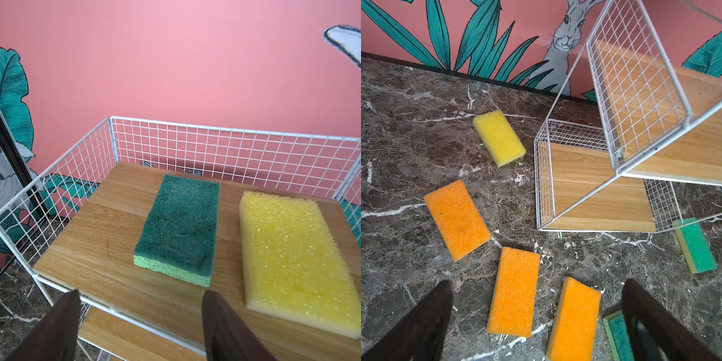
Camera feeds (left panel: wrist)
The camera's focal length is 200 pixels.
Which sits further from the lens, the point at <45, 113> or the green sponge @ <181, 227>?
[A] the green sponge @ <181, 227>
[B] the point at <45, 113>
B
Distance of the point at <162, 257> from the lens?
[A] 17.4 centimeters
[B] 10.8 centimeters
A
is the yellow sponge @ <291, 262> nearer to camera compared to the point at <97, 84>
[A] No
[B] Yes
B
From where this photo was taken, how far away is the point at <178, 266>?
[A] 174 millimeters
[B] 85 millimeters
A
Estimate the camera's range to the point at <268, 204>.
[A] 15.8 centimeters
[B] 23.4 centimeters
B
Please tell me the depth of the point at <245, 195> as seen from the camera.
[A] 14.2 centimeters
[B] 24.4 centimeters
B
